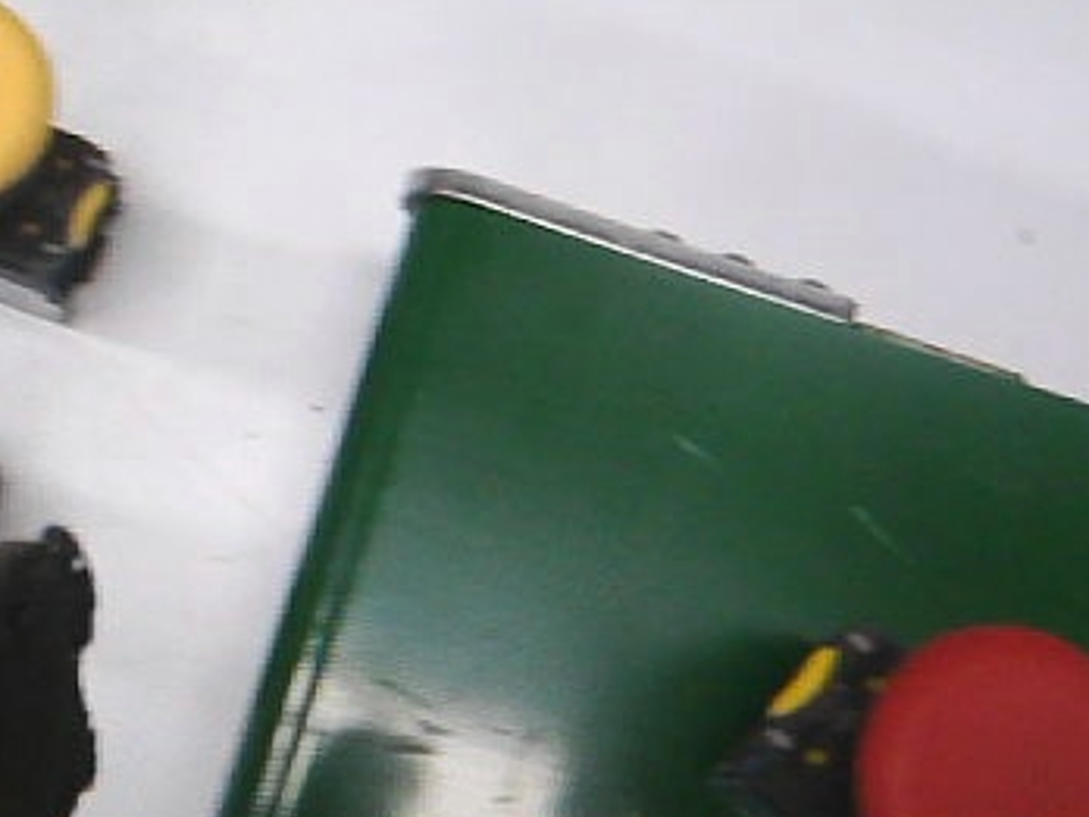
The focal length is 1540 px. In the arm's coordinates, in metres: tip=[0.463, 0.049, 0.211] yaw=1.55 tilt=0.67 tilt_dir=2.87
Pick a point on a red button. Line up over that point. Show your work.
Red button: pixel (1009, 799)
Spot straight below the gripper: (457, 745)
Offset right in the picture ≈ 0.053 m
Offset up in the picture ≈ -0.005 m
Picture right, in the arm's axes = (cos(yaw), sin(yaw)) = (cos(1.55), sin(1.55)) = (0.021, 1.000)
Picture up, in the arm's axes = (-sin(yaw), cos(yaw)) = (-1.000, 0.021)
Move = offset right * picture right + offset up * picture up = 0.053 * (0.021, 1.000) + (-0.005) * (-1.000, 0.021) = (0.006, 0.053) m
Goal = tip + move = (0.463, 0.049) + (0.006, 0.053) = (0.469, 0.102) m
Length of the move = sqrt(0.006^2 + 0.053^2) = 0.053 m
Lined up before moving (within 0.02 m)? 0.053 >= 0.02, so no
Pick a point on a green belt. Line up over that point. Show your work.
Green belt: pixel (589, 646)
Spot straight below the gripper: (457, 745)
Offset right in the picture ≈ 0.021 m
Offset up in the picture ≈ 0.015 m
Picture right, in the arm's axes = (cos(yaw), sin(yaw)) = (cos(1.55), sin(1.55)) = (0.021, 1.000)
Picture up, in the arm's axes = (-sin(yaw), cos(yaw)) = (-1.000, 0.021)
Move = offset right * picture right + offset up * picture up = 0.021 * (0.021, 1.000) + 0.015 * (-1.000, 0.021) = (-0.015, 0.021) m
Goal = tip + move = (0.463, 0.049) + (-0.015, 0.021) = (0.448, 0.070) m
Length of the move = sqrt((-0.015)^2 + 0.021^2) = 0.026 m
Lined up before moving (within 0.02 m)? 0.026 >= 0.02, so no
